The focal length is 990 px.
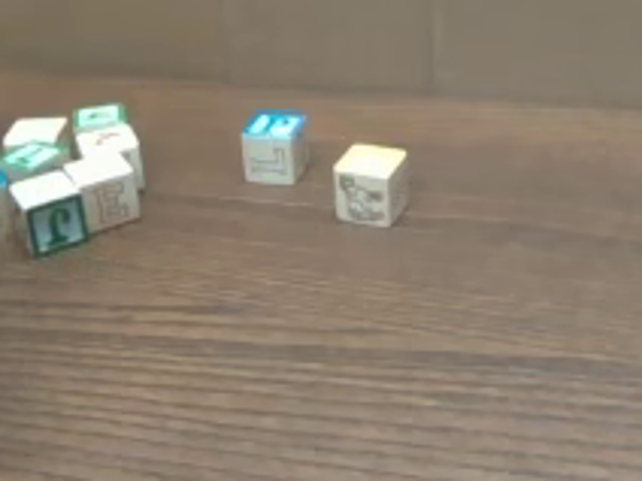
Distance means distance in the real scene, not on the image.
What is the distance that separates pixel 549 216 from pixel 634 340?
10.4 centimetres

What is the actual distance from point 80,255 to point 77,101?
219mm

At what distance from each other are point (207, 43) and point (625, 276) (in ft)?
1.172

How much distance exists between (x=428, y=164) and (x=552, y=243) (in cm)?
10.6

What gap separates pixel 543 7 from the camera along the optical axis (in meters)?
0.591

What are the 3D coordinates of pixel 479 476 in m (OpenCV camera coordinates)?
(0.056, 0.082, 0.355)

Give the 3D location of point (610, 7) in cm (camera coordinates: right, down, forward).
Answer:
(17.3, -13.9, 57.8)

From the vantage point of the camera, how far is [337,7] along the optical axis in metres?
0.638

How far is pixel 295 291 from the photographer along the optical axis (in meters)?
0.460

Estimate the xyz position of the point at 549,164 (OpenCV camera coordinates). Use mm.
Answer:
(128, -43, 550)

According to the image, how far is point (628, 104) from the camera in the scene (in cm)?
60.5

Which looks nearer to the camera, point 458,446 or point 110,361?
point 458,446

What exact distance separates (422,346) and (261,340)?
6.9 cm

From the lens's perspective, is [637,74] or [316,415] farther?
[637,74]

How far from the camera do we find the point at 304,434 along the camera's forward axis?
37.8 cm

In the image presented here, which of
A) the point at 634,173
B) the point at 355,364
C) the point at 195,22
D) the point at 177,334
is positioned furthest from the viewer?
the point at 195,22

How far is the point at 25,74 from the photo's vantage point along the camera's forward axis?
2.435 ft

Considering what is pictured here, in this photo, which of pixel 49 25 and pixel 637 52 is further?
pixel 49 25

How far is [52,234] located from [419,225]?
0.187 meters

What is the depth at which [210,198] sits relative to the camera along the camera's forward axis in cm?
54.2

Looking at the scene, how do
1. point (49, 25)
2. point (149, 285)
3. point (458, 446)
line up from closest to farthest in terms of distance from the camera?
point (458, 446), point (149, 285), point (49, 25)

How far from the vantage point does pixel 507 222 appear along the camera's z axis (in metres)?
0.498

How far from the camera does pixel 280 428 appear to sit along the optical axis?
38.3cm
